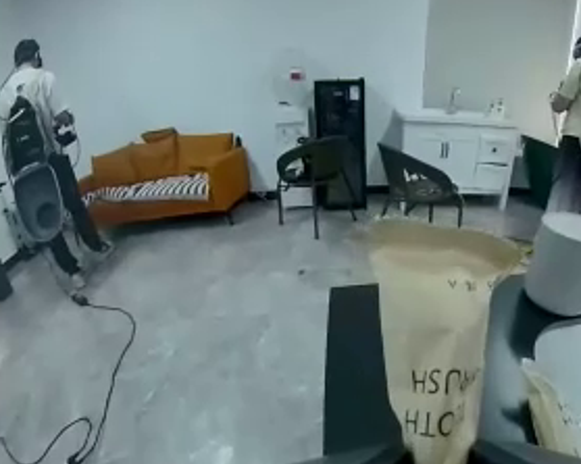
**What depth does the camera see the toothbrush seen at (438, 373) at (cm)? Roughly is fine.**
6 centimeters

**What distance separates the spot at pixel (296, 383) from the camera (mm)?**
1148 millimeters

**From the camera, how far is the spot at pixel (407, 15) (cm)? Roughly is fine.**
239 centimeters

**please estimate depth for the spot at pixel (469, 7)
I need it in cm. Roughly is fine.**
227 centimeters

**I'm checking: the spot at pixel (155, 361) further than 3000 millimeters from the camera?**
no

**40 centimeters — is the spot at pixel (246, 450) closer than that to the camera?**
no

